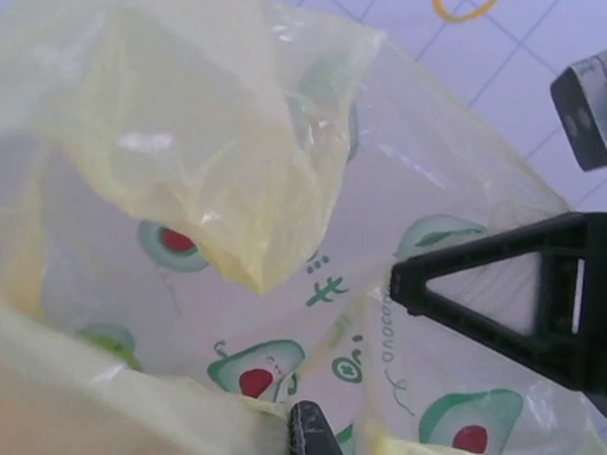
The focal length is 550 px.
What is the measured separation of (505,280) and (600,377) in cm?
5.0

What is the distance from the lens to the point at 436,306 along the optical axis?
22.9cm

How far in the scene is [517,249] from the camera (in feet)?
0.71

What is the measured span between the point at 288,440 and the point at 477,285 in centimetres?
16.8

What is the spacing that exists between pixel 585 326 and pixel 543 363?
0.02 m

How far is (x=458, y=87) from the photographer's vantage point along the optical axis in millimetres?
564

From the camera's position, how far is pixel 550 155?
1.780 feet

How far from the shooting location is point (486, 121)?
560 mm

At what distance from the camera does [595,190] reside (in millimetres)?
533

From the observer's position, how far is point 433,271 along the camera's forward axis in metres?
0.23

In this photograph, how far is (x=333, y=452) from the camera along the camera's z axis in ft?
0.24

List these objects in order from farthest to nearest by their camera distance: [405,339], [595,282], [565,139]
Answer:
[565,139] > [405,339] > [595,282]

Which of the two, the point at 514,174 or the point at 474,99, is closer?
the point at 514,174

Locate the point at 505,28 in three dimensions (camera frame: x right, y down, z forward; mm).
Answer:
(190, -187, 528)

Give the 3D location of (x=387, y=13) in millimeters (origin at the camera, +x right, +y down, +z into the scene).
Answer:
(86, -220, 574)

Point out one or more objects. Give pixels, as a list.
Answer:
- plastic bag (117, 367)

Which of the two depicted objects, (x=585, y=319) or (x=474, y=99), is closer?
(x=585, y=319)

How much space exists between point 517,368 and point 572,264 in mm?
53
